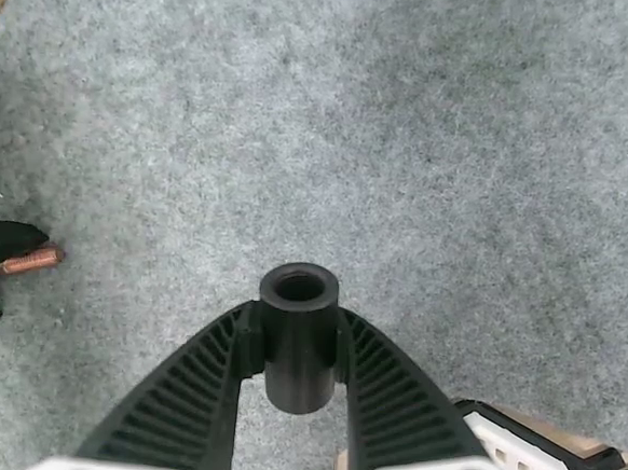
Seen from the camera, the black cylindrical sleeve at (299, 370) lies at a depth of 12.2 cm.
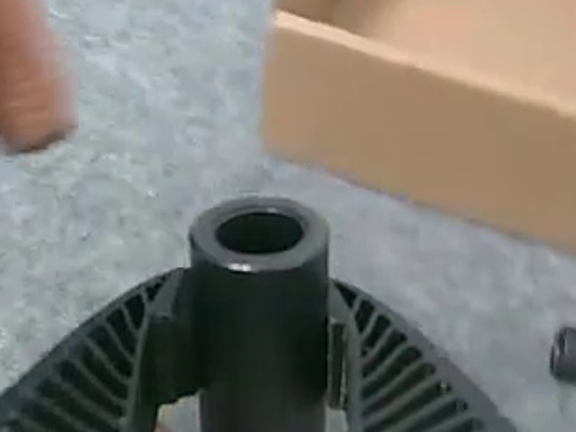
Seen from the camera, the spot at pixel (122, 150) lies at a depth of 33.9 cm.
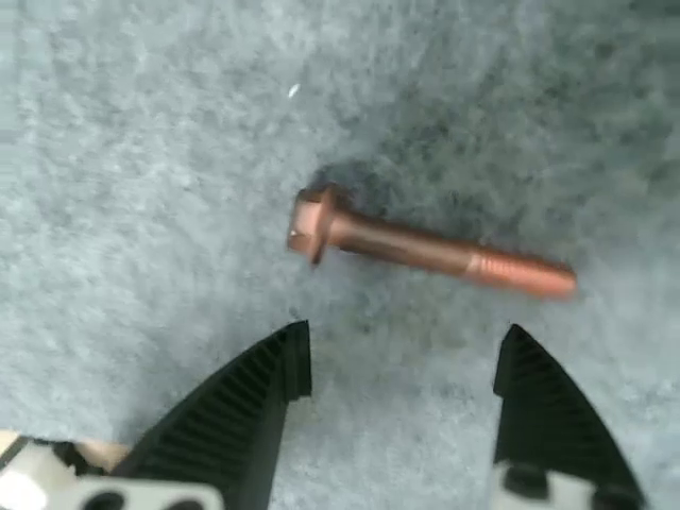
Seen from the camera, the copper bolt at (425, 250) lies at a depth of 12.0 cm.
